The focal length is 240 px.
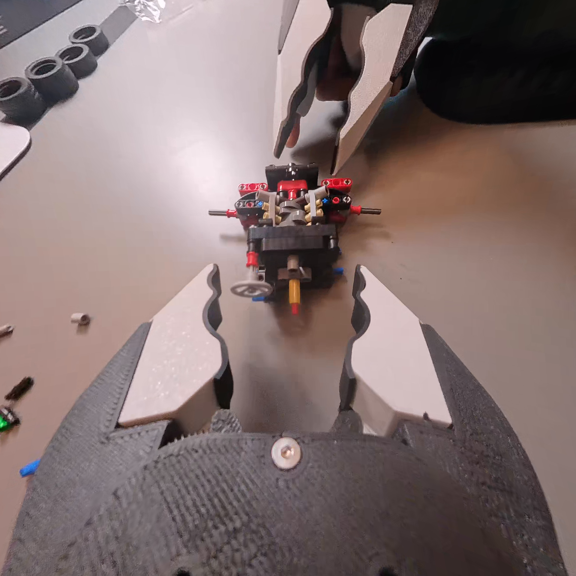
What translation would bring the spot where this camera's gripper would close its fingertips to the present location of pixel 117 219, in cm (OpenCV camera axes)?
(-15.2, -4.7, 6.3)

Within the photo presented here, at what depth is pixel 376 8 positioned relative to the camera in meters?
0.162

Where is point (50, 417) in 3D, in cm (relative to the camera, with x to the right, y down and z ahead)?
(-15.6, 8.5, 15.9)

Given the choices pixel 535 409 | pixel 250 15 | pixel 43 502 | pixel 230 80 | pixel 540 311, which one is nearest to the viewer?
pixel 43 502

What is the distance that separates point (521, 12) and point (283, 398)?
0.359 meters

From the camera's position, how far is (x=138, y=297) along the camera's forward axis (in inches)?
7.38

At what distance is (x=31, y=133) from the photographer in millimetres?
265

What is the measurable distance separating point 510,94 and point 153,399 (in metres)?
0.349

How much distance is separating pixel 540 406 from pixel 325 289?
14.7cm

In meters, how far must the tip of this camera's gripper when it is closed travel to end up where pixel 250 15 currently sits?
0.403

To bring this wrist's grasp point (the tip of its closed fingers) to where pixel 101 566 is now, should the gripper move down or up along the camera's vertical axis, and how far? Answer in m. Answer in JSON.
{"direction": "down", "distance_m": 0.057}

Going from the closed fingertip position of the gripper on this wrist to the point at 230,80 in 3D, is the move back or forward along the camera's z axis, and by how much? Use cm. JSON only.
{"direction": "forward", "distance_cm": 12.7}

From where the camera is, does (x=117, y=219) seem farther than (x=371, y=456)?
Yes

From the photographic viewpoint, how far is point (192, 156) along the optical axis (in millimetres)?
239

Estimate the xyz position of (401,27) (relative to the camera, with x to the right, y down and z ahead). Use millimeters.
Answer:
(71, -164, 152)

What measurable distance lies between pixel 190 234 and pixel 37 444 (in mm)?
172

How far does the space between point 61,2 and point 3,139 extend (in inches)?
11.11

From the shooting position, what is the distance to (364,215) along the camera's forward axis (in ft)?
0.665

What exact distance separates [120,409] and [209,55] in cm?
40.4

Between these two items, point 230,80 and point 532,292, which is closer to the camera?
point 532,292

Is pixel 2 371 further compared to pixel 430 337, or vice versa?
pixel 2 371

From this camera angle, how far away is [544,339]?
0.159 metres

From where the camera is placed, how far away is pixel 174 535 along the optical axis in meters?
0.040

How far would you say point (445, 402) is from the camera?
0.064 meters

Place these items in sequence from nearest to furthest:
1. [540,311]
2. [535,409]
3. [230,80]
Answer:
[535,409] < [540,311] < [230,80]

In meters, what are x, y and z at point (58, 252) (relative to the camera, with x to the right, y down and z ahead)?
(-0.196, -0.030, 0.206)

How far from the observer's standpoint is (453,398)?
0.065m
